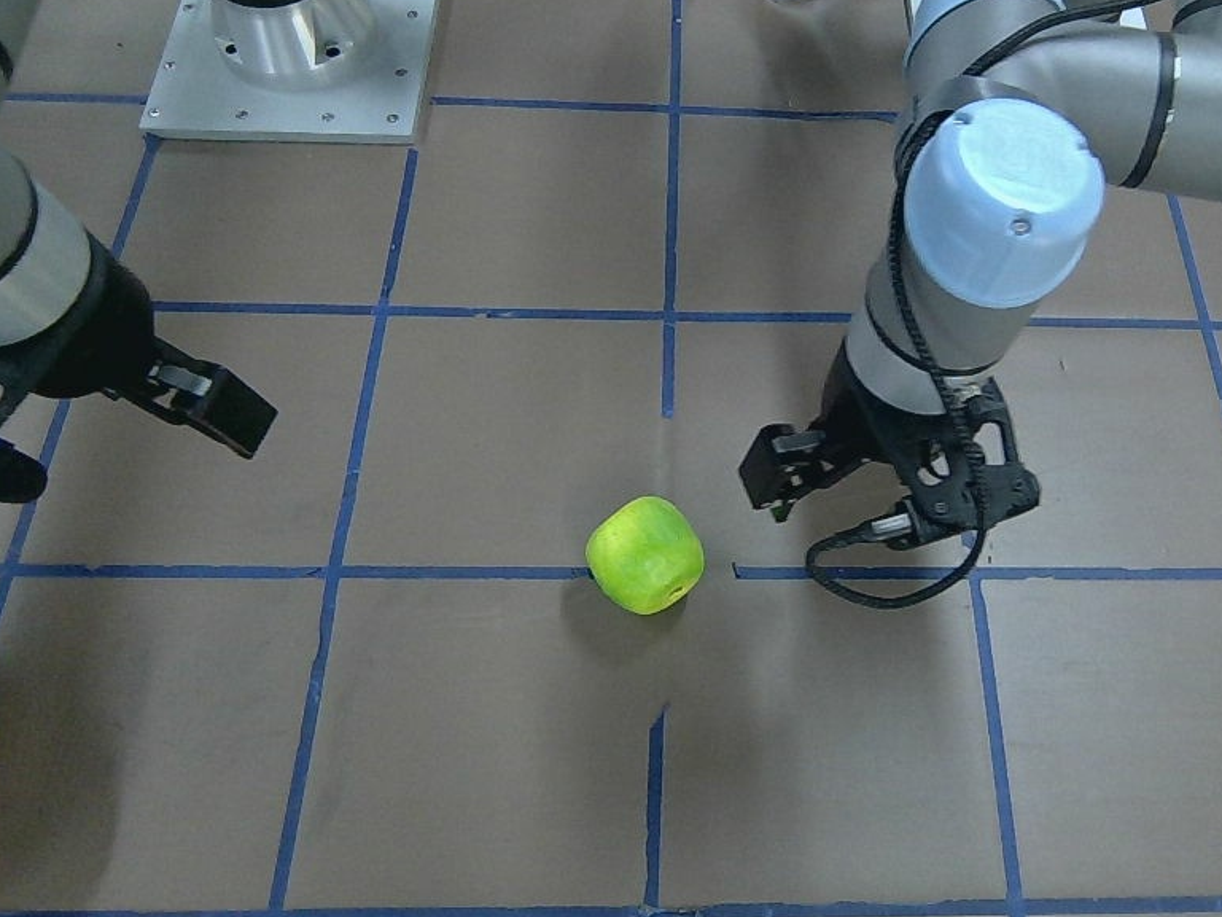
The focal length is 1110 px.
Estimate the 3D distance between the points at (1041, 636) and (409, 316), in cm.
58.6
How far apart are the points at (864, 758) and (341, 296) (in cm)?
58.4
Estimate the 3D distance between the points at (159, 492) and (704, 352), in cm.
44.6
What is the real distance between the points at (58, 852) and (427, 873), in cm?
24.4
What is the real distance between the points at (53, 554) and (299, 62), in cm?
49.4
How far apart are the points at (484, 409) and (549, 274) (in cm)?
14.6
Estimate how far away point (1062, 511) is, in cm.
89.6
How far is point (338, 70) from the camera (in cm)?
106.6
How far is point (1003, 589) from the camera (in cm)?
86.1
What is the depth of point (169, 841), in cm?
74.4
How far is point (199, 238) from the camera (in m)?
0.989
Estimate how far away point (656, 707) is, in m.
0.802
